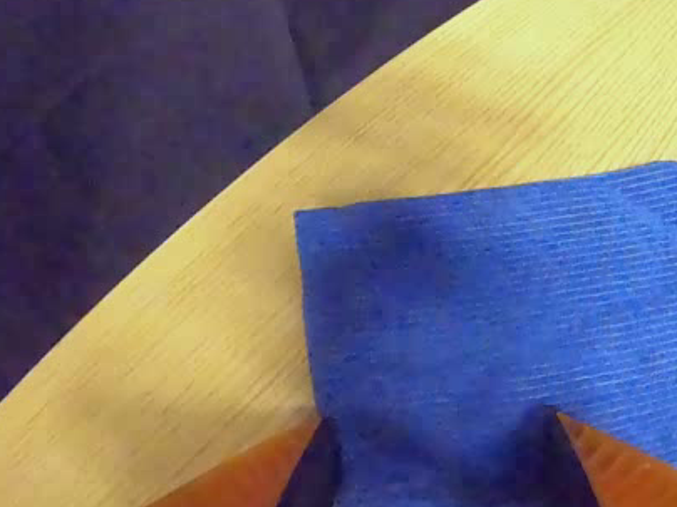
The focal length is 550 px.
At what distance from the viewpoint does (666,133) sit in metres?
0.212

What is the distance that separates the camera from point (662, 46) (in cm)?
24.2

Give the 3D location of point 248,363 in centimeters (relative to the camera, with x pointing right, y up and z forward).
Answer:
(-3.4, -4.6, 19.2)

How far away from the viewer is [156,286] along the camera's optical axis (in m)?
0.218

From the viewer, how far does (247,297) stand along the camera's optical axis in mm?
207

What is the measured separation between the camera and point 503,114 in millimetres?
236

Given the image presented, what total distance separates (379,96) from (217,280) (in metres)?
0.127

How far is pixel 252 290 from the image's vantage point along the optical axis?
0.208m

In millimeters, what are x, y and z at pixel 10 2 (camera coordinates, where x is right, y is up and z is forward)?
(-262, 208, 310)

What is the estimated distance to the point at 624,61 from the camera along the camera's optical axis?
24.1 centimetres

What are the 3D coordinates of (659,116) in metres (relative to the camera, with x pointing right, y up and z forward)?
(0.153, 0.077, 0.218)

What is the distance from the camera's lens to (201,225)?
23.0cm

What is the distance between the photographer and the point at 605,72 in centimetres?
23.9

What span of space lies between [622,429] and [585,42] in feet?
0.760
